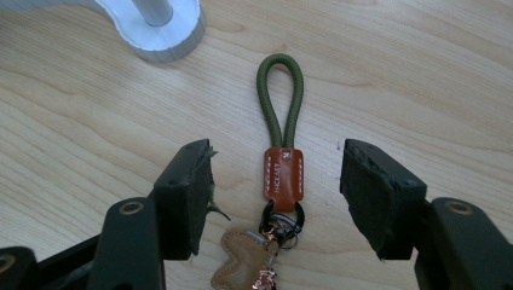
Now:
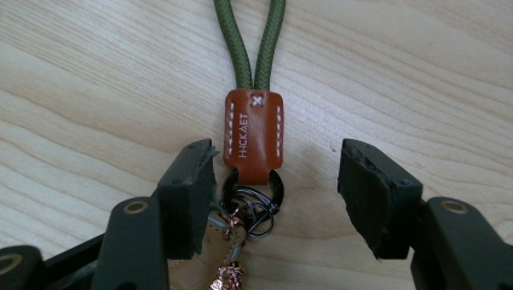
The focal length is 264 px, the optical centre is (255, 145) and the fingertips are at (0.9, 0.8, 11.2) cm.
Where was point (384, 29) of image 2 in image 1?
[370, 105]
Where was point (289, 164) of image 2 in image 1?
[308, 198]
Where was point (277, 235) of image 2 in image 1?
[300, 249]
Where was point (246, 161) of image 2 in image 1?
[279, 195]
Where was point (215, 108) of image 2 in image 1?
[257, 159]
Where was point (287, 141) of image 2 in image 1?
[306, 182]
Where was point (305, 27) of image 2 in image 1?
[316, 104]
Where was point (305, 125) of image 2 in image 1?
[318, 170]
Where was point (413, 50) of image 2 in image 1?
[392, 118]
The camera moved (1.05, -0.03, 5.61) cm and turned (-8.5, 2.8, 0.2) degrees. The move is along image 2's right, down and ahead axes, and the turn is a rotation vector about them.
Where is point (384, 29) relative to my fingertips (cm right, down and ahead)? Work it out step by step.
In image 1: (370, 105)
Lens distortion: small
Without the rotation = (370, 105) rotated by (8.5, -2.8, -0.2) degrees = (358, 65)
Disparity in y = 65 − 29 = 36 px
Pixels from centre = 65 − 145 = -80 px
Depth = (focal length × move down − pixels from centre × move ahead) / disparity = (264 × (-0.03) − (-80) × 5.61) / 36 = (-7.92 − (-448.8)) / 36 = 440.88 / 36 = 12.2 cm
Right of the camera = (x − centre x) × depth / focal length = (384 − 255) × 12.2 / 264 = 6.0 cm
Down from the camera = (y − centre y) × depth / focal length = (29 − 145) × 12.2 / 264 = -5.4 cm
From the fingertips = (right, down, depth) − fingertips = (6.0, -5.4, 12.2) − (0.9, 0.8, 11.2) = (5.1, -6.2, 1.0) cm
Between the fingers? no
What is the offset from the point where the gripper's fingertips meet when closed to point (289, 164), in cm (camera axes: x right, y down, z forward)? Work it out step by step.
In image 1: (308, 198)
Lens distortion: small
Without the rotation = (308, 198) rotated by (8.5, -2.8, -0.2) degrees = (294, 158)
Disparity in y = 158 − 164 = -6 px, too small to triangulate
Depth by eye ≈ 12.0 cm
Right of the camera = (x − centre x) × depth / focal length = (289 − 255) × 12.0 / 264 = 1.5 cm
Down from the camera = (y − centre y) × depth / focal length = (164 − 145) × 12.0 / 264 = 0.9 cm
From the fingertips = (right, down, depth) − fingertips = (1.5, 0.9, 12.0) − (0.9, 0.8, 11.2) = (0.6, 0.1, 0.8) cm
Between the fingers? maybe
